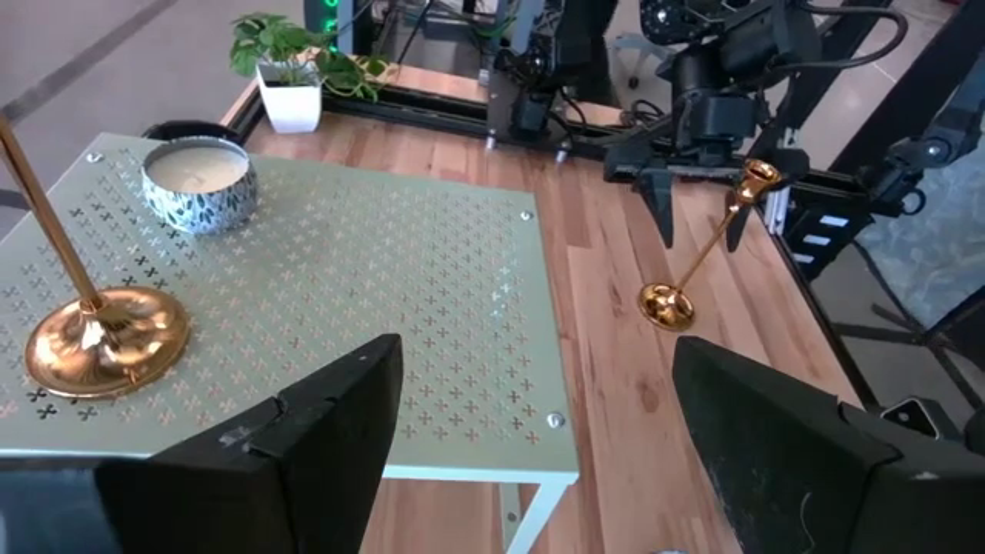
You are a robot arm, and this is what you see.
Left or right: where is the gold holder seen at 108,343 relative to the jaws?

left

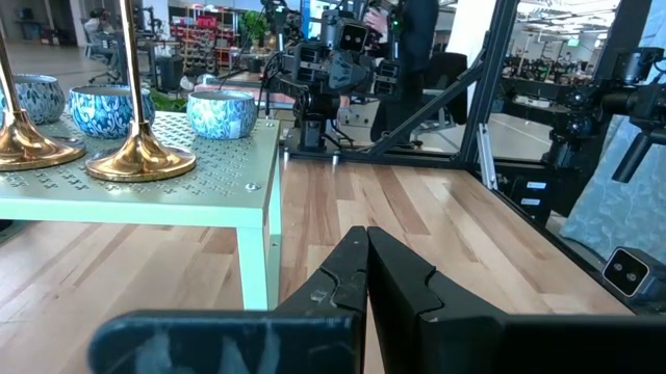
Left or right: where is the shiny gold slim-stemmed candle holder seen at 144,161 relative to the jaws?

left

